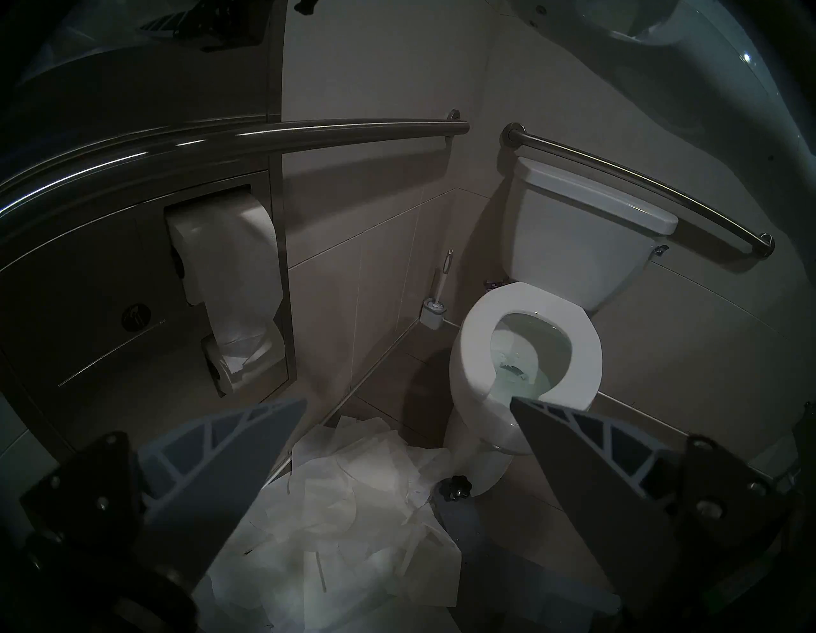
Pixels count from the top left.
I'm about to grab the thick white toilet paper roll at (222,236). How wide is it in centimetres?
12.6cm.

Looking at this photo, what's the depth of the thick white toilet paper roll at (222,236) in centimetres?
35.2cm.

